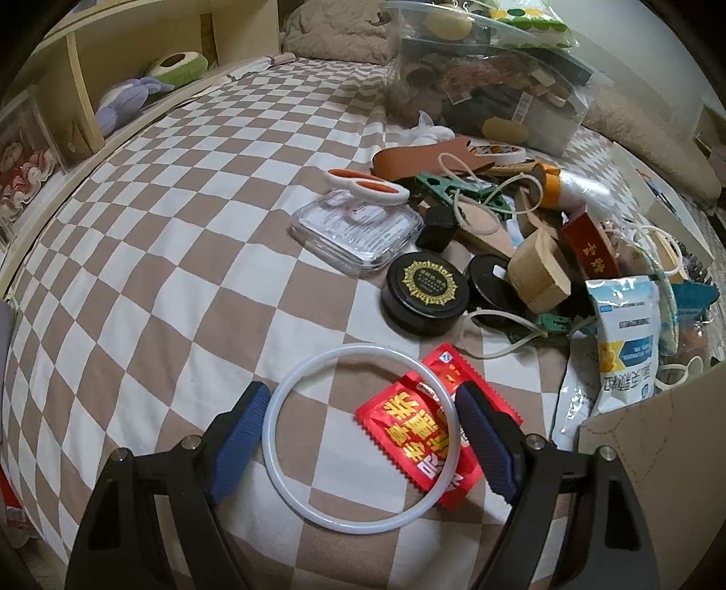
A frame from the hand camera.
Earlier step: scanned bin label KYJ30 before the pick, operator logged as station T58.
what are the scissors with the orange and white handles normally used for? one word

Cutting

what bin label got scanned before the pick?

Bin label KYJ30

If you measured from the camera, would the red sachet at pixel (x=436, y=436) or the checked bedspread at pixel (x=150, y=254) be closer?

red sachet

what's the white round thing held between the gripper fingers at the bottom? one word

Ring

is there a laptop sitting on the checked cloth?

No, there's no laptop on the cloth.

